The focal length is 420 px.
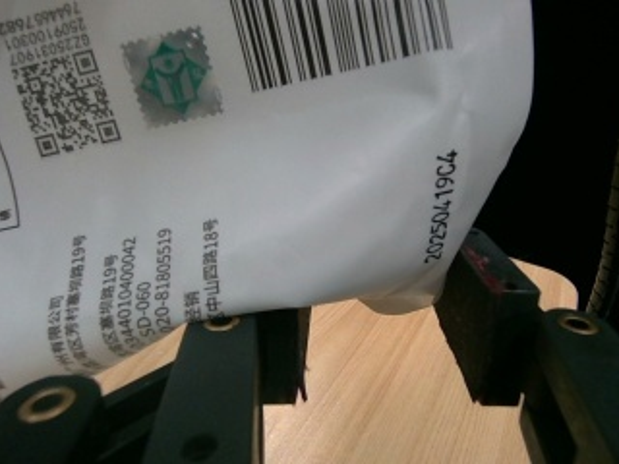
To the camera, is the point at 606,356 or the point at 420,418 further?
the point at 420,418

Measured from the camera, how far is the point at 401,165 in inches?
2.71

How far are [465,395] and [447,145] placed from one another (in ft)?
0.640

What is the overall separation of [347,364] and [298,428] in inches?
1.92

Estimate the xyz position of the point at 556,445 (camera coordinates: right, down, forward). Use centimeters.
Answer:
(3.9, 3.4, 6.4)

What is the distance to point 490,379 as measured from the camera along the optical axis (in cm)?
7.5

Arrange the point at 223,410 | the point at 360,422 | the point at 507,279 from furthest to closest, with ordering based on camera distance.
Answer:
1. the point at 360,422
2. the point at 507,279
3. the point at 223,410

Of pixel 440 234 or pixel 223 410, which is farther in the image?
pixel 440 234

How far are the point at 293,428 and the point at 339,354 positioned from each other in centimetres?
5.4

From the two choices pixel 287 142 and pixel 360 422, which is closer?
pixel 287 142

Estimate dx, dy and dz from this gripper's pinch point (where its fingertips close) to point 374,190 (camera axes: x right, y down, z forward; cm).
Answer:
(-0.5, -1.4, -4.4)

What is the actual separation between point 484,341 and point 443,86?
4.5 cm

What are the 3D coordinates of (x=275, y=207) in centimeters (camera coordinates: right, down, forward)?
(-0.5, -0.4, 6.6)

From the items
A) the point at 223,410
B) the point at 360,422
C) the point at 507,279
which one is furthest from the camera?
the point at 360,422

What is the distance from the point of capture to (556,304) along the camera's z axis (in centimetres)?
29.2

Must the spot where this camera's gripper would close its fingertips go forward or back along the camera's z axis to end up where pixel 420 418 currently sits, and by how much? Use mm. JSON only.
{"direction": "forward", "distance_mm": 98}

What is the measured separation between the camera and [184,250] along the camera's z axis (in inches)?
2.65

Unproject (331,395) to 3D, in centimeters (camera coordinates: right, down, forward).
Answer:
(1.2, 8.7, 22.2)

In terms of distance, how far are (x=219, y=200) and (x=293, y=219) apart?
0.039 feet

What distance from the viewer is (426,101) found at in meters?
0.068

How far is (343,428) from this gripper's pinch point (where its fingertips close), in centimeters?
12.9

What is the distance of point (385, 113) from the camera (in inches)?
2.70

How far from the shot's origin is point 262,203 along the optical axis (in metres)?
0.066

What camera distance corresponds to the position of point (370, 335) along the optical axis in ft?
0.857

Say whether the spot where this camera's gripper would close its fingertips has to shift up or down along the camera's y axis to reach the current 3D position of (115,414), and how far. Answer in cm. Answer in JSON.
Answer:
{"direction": "down", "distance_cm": 2.0}

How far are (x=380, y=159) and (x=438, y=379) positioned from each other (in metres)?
0.199

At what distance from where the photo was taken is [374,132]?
0.225 ft
